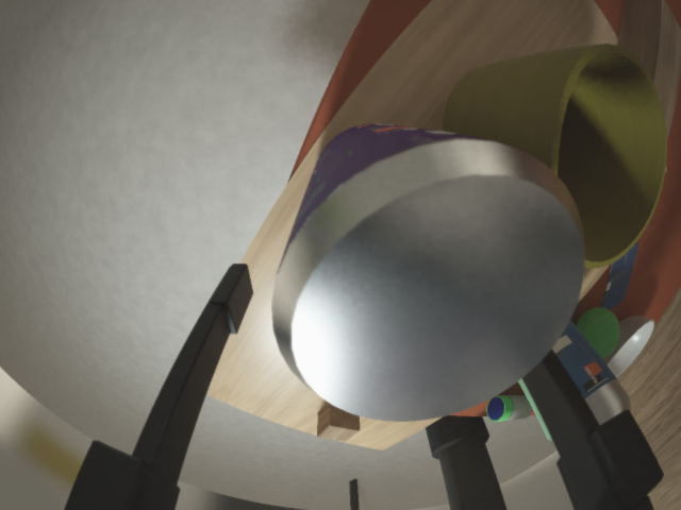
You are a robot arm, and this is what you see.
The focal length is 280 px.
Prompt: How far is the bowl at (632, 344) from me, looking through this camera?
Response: 9.1 inches.

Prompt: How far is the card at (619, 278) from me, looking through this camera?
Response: 7.7 inches.

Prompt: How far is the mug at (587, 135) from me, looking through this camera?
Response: 4.0 inches.

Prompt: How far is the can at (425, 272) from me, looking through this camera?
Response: 1.5 inches.

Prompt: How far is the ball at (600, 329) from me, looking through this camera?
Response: 7.0 inches.

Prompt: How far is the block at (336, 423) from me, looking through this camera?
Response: 8.8 inches.

